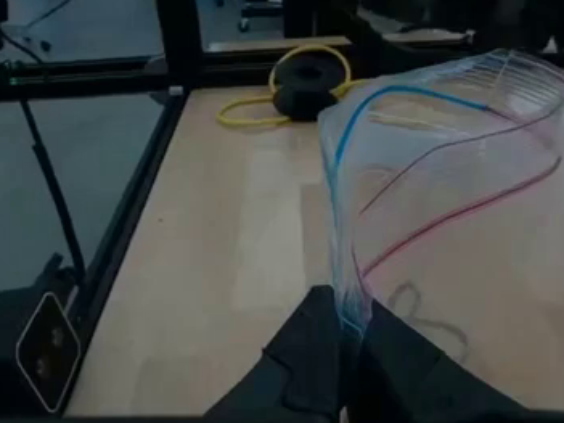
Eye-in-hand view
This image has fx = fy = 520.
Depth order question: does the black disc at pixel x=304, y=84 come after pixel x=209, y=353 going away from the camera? Yep.
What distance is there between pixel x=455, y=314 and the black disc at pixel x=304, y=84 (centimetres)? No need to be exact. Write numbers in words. Twenty-nine centimetres.
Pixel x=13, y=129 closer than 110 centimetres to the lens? Nope.
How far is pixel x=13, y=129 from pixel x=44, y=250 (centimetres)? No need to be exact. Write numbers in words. One hundred three centimetres.
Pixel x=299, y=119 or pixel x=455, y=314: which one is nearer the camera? Pixel x=455, y=314.
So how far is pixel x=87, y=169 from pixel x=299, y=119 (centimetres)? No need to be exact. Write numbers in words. One hundred fifty-nine centimetres.
